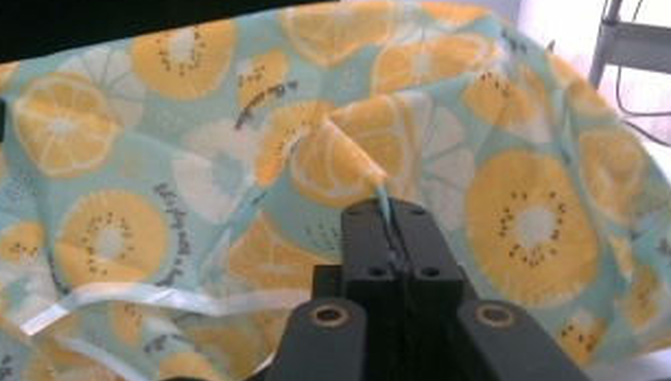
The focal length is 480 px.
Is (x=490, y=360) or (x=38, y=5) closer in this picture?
(x=490, y=360)

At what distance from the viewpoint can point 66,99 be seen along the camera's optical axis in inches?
9.50

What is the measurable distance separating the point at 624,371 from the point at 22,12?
142.7 centimetres

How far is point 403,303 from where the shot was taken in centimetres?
8.3

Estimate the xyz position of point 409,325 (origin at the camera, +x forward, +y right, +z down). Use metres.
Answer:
(0.082, 0.013, 0.023)

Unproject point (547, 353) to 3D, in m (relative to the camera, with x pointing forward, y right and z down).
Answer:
(0.061, 0.028, 0.022)

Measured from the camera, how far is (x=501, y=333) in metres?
0.07

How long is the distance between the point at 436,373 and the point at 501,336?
0.02 metres

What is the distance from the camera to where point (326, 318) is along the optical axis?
7.3 cm

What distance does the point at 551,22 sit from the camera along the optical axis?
2123mm

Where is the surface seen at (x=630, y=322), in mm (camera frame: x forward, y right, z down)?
(211, 135, 60)

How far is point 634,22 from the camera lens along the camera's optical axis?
1.52m

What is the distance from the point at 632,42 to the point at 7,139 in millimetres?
1775

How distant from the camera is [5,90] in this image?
0.25 metres

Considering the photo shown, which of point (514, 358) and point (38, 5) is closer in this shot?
point (514, 358)

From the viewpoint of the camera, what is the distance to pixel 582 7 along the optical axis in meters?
2.77

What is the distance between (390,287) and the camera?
0.267ft

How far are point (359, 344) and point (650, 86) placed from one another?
7.722 ft

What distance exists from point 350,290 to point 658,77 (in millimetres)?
2448

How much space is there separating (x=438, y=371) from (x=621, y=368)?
0.839 ft
